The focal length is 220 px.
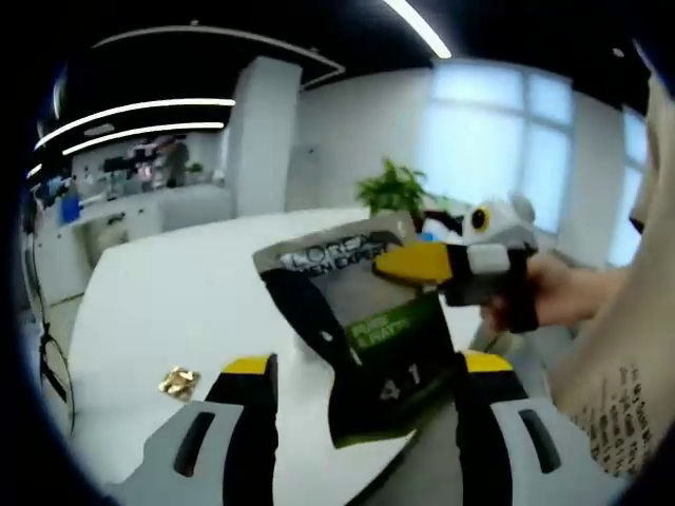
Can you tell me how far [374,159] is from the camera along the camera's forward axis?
8.196 feet

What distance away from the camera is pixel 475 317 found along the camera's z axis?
0.520m

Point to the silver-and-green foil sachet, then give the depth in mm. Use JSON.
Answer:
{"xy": [364, 323], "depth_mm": 126}

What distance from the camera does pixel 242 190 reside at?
2.380m

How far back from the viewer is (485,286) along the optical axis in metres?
0.149

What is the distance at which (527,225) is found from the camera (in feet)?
0.557

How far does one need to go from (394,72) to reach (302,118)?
5.547ft

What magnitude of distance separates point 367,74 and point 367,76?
0.038m

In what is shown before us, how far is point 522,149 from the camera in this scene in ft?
4.952

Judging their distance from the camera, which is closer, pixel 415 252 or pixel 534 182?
pixel 415 252

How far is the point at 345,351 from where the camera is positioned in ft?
0.402

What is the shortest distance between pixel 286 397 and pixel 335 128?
124.69 inches

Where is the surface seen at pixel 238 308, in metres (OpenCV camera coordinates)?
(-0.265, 0.108, 0.436)

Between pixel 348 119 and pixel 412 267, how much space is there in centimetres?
306.4

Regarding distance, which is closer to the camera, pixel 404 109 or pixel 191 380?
pixel 191 380

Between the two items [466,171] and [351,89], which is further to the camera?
[351,89]

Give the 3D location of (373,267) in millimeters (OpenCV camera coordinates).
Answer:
(9, 5, 140)

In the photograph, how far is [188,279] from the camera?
19.11 inches
